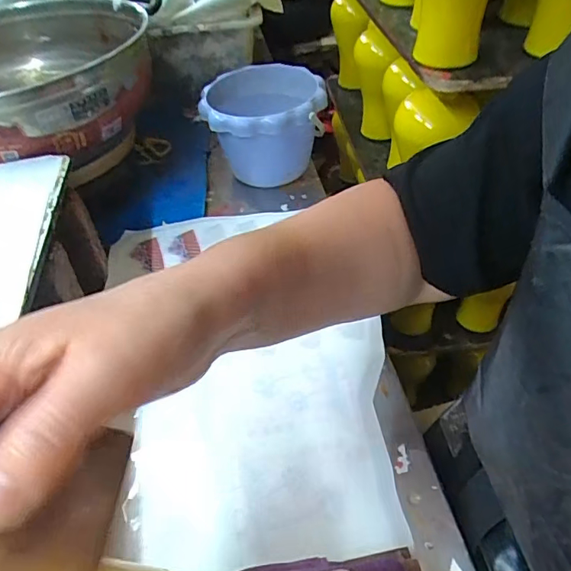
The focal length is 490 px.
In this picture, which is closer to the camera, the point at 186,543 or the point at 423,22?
the point at 186,543

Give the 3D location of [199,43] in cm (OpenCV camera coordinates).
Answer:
(-13.8, -38.8, 78.7)

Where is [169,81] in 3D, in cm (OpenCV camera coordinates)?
(-18.6, -32.7, 78.3)

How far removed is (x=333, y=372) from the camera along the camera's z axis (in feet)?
1.442

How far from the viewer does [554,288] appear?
0.724ft

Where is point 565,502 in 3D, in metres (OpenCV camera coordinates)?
(0.126, 0.098, 0.220)

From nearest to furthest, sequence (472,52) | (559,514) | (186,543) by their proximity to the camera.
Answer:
(559,514)
(186,543)
(472,52)

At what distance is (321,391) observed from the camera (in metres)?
0.429

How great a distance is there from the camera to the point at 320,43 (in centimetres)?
258.3

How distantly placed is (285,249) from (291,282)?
1.8cm

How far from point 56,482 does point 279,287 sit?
13.3cm

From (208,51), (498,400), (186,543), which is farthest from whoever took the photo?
(208,51)

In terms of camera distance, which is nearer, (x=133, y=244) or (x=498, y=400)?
(x=498, y=400)

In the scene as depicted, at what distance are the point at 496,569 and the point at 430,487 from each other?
6.6 cm

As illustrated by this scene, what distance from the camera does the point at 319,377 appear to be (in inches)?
17.18

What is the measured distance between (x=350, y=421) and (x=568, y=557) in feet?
0.660

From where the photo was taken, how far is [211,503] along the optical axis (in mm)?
367

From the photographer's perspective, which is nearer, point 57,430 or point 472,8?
point 57,430

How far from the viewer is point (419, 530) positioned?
0.345 meters

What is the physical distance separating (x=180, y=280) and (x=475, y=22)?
50.8cm

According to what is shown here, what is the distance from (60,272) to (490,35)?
0.505m

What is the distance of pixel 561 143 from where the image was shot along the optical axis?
8.89 inches

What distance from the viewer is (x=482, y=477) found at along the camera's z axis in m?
0.338
